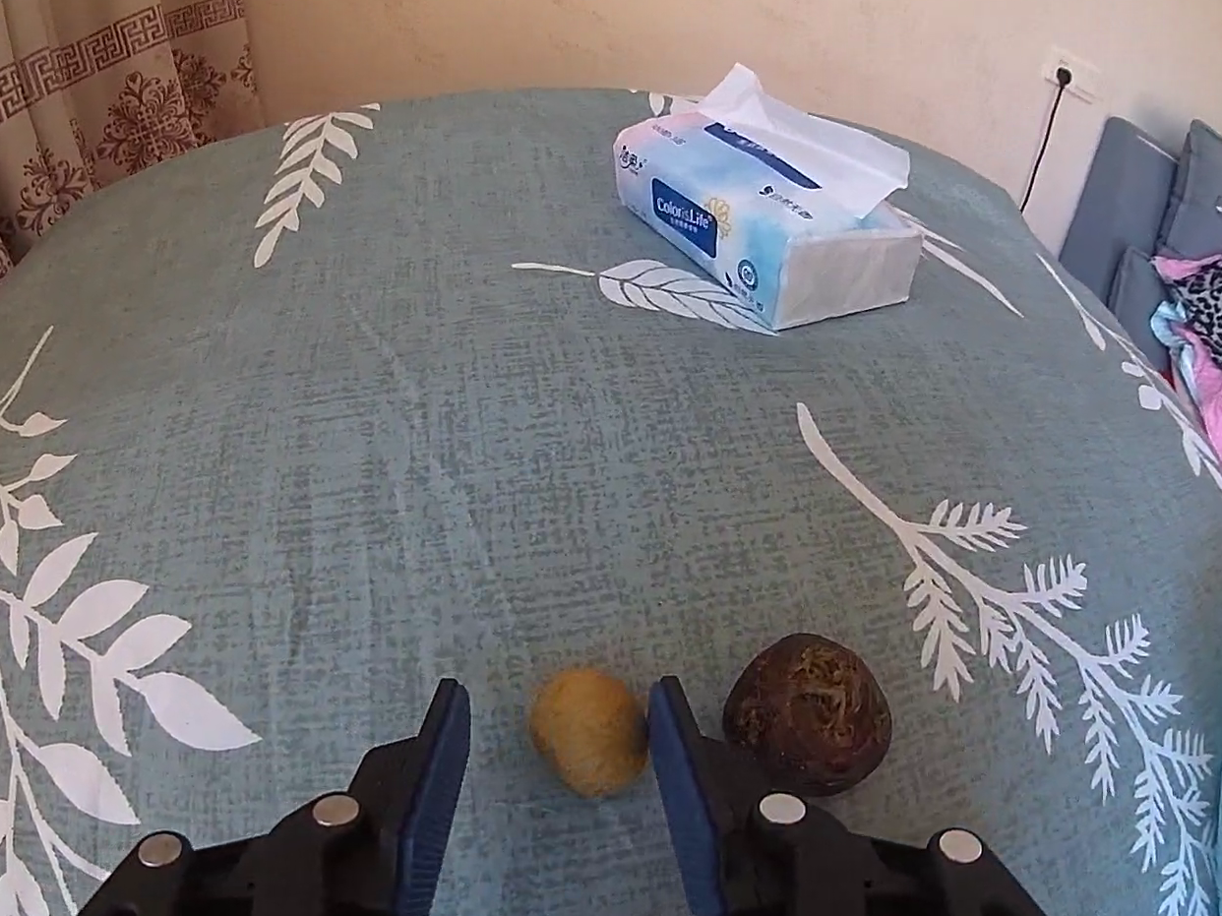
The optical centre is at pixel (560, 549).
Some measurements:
Query: Give me the signed offset of the tissue pack from the camera along each of the axes x right, y down, z forward, in cm.
Result: [7.7, -11.9, 19.0]
